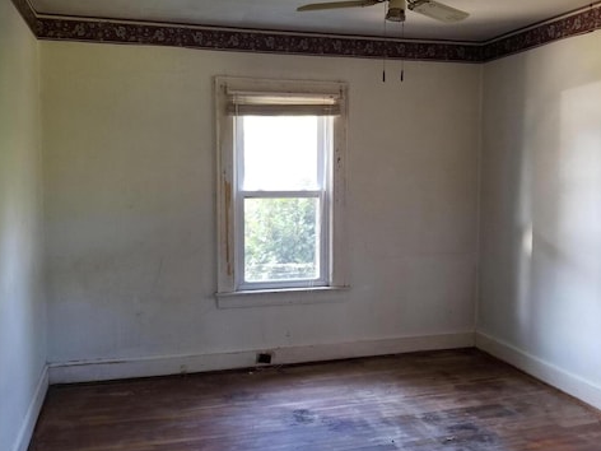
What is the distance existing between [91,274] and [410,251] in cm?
246

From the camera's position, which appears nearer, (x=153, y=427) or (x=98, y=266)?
(x=153, y=427)

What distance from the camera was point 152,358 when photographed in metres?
4.34

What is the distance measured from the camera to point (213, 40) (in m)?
4.28

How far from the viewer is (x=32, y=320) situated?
362 cm

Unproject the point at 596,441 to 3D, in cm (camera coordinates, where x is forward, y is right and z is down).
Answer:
(329, 166, 121)

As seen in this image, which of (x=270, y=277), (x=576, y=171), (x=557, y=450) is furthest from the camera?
(x=270, y=277)

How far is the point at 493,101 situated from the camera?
4727 mm

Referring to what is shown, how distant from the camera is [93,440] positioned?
334 cm

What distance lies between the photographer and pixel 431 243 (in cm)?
488

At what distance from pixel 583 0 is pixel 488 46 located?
3.92 feet

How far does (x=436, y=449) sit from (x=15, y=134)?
279 cm

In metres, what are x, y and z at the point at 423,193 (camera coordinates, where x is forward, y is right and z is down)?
(4.83, 1.00, -0.27)

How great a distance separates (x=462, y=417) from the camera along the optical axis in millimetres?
3616

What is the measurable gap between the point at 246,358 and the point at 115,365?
95 cm

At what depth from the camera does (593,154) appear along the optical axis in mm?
3696

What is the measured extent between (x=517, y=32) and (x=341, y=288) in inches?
92.0

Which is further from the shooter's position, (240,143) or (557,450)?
(240,143)

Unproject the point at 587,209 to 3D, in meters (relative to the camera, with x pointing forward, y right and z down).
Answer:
(3.76, 1.84, -0.10)

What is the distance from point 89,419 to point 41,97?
211cm

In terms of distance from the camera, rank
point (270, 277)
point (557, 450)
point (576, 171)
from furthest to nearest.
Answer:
1. point (270, 277)
2. point (576, 171)
3. point (557, 450)

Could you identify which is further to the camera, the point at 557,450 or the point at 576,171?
the point at 576,171

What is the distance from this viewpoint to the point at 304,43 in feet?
14.7
